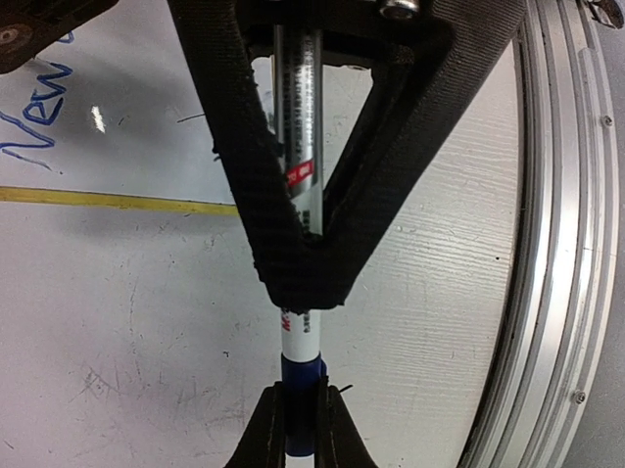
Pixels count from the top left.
Please tell me the depth of the pen at (301, 342) as seen from the camera. Answer in a sentence.
Its depth is about 8.1 centimetres.

Depth comparison between the whiteboard at (136, 97) and the spot at pixel (454, 439): which is farther? Answer in a sentence.
The spot at pixel (454, 439) is the more distant one.

What's the depth to the spot at pixel (86, 211)? Tell me briefly.
27.4 centimetres.

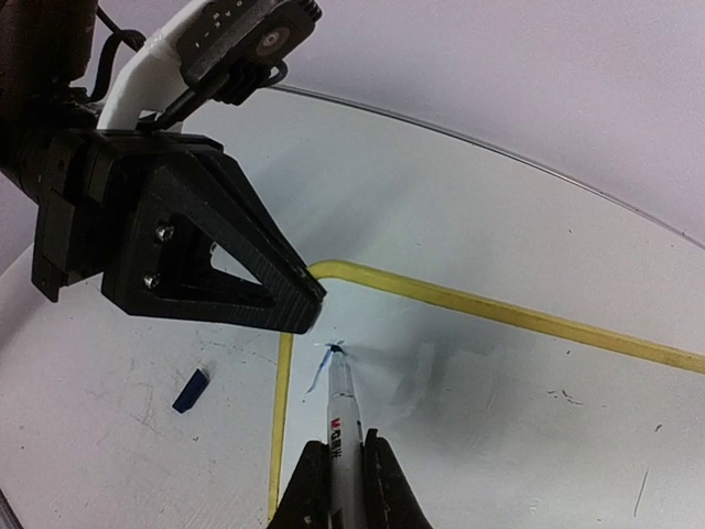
Please tell me the depth of the whiteboard at (496, 380) as seen from the camera. Answer in a sentence.
Its depth is about 12.6 centimetres.

Depth comparison between the spot at pixel (544, 460) and the marker at (342, 413): which is farther? Answer in a sentence.
The spot at pixel (544, 460) is the more distant one.

What's the depth to the spot at pixel (560, 274)? Tell me briefly.
36.4 centimetres.

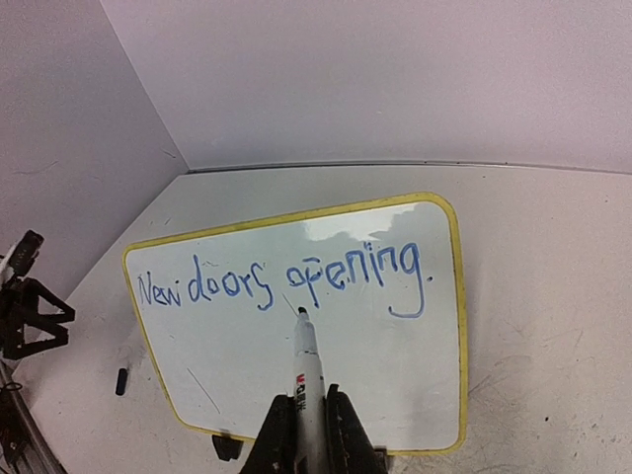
Please tell me the depth of the whiteboard at (395, 365) as seen from the camera. Answer in a sentence.
Its depth is about 22.9 centimetres.

Depth comparison between the spot at pixel (591, 355) and the white marker at (306, 360): which is farther? Answer in a sentence.
The spot at pixel (591, 355) is the more distant one.

What's the depth to the spot at pixel (323, 150)? Tell me briefly.
72.3 centimetres.

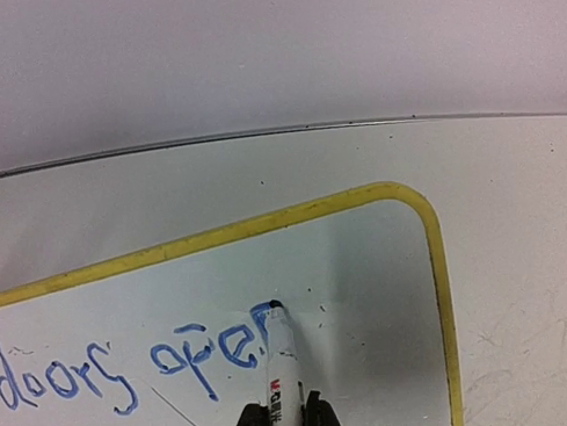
Please tell me the depth of the whiteboard at (375, 275) as seen from the camera. Answer in a sentence.
Its depth is about 14.2 centimetres.

Depth comparison between the spot at pixel (456, 14) and the marker at (282, 363): which is farther? Answer in a sentence.
The spot at pixel (456, 14) is the more distant one.

What's the depth to the spot at pixel (477, 28)? Tell me briefly.
43.0 centimetres.

